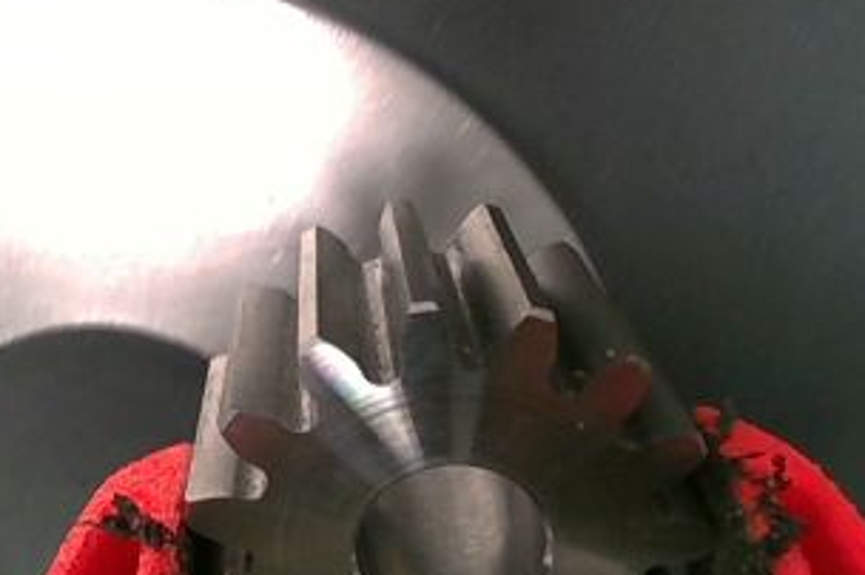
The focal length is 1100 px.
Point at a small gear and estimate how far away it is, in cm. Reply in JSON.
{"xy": [442, 454], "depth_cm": 8.2}
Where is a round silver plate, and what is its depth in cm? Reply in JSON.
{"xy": [69, 143], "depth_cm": 12.5}
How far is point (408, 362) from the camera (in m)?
0.080
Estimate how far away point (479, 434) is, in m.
0.081
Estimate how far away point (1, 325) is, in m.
0.132
